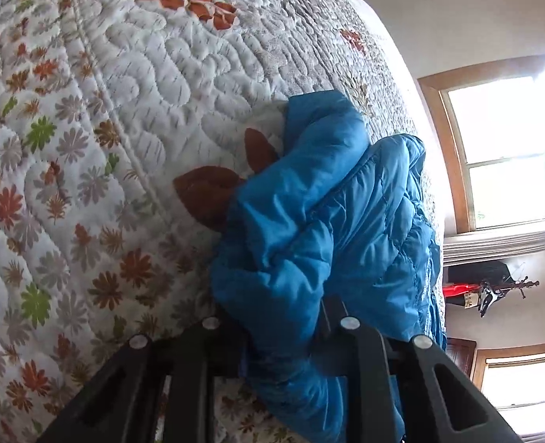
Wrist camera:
Tell me the distance between the camera and the floral quilt at pixel column 101, row 138. (in cm) Digits only.
7.1
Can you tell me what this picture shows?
A black gripper is reaching toward a crumpled, shiny blue garment lying on a quilted bedspread with a floral pattern, with bright windows in the background.
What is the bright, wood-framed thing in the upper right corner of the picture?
It's a window with light coming through it.
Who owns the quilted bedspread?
The photo can't tell me that.
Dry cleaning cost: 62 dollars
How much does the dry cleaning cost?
62 dollars
